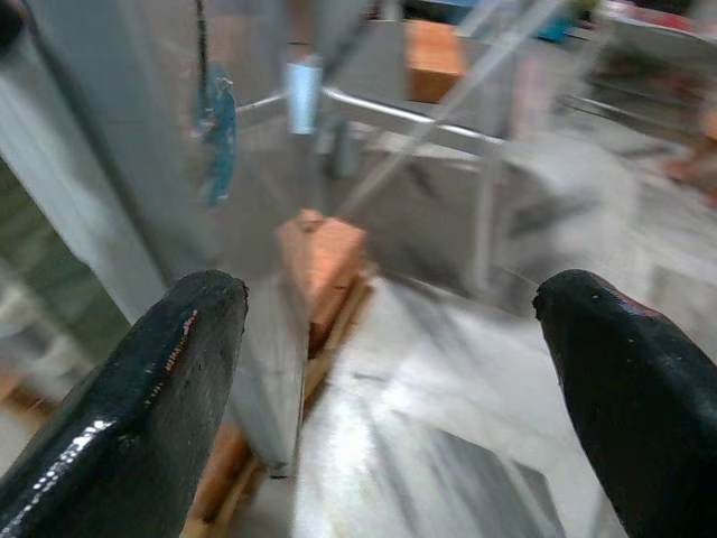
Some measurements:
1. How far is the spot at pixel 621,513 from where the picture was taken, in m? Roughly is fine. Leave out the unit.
0.08
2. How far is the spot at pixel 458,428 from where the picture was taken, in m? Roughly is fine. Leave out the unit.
0.86
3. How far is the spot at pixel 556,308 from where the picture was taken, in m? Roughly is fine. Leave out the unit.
0.09
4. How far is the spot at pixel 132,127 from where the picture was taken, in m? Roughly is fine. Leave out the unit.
0.21
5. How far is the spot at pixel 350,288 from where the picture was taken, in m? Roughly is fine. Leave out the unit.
0.94
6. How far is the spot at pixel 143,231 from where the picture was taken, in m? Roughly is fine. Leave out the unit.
0.25
